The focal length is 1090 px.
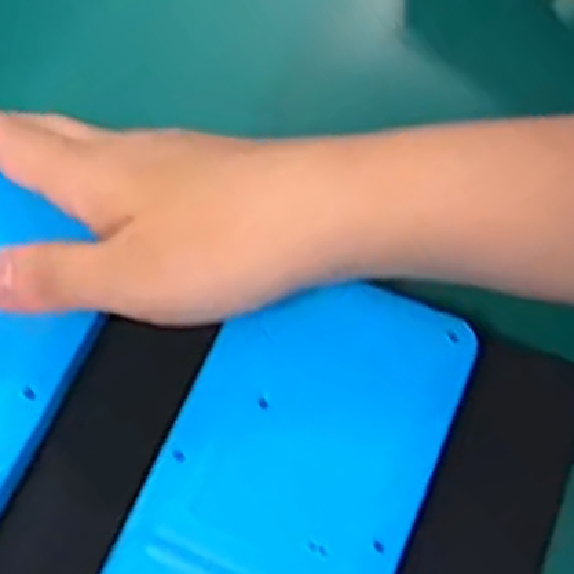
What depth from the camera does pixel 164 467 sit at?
12.12 inches

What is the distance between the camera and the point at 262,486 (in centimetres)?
30.3

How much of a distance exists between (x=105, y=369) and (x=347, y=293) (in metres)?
0.075

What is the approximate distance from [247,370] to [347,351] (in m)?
0.029

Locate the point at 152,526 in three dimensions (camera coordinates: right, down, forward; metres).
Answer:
(-0.037, 0.064, 0.299)

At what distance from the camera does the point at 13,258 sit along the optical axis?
12.04 inches

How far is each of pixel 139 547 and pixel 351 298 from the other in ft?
0.301

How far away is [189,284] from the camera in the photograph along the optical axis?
0.289 metres

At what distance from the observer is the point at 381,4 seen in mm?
400

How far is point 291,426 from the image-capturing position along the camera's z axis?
0.310 m

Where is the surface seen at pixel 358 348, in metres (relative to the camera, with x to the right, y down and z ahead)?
(0.020, 0.017, 0.317)

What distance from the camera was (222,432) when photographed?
0.310 m

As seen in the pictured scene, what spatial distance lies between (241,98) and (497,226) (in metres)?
0.141

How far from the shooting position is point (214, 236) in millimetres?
287

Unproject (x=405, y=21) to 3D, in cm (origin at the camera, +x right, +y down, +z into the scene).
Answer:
(4.4, -9.8, 39.5)

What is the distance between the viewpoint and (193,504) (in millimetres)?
301

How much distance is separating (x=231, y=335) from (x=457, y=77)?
5.11 inches
